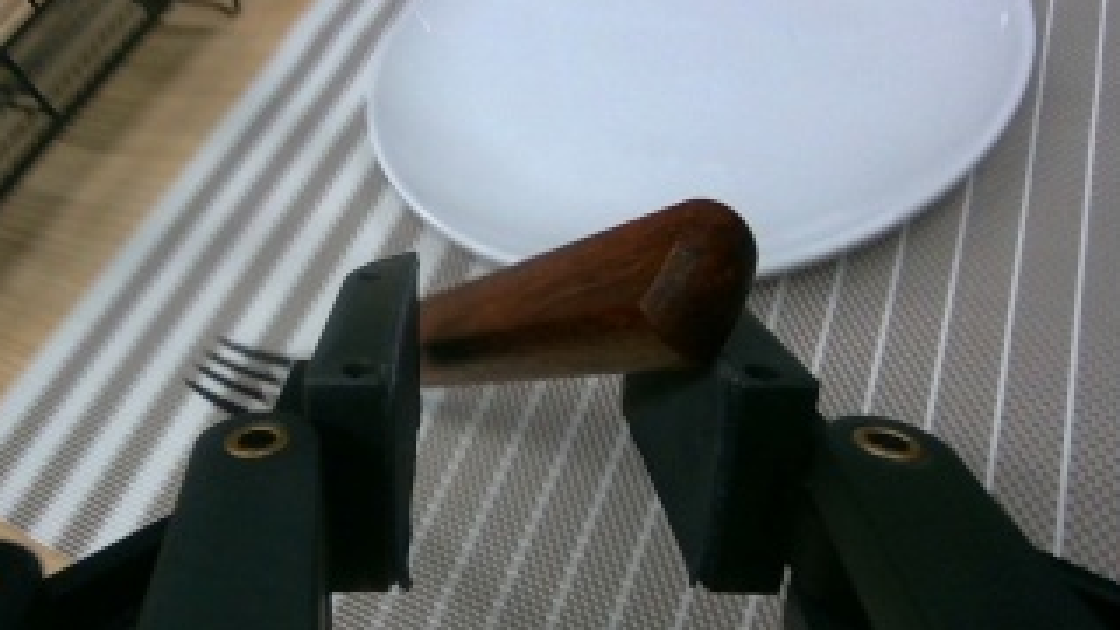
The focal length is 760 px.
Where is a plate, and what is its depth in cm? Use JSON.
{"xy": [736, 36], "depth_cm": 25.8}
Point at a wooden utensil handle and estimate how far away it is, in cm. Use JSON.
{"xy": [624, 302], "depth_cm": 8.0}
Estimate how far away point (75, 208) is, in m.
0.31
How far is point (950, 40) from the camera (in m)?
0.23
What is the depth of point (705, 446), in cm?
8.0
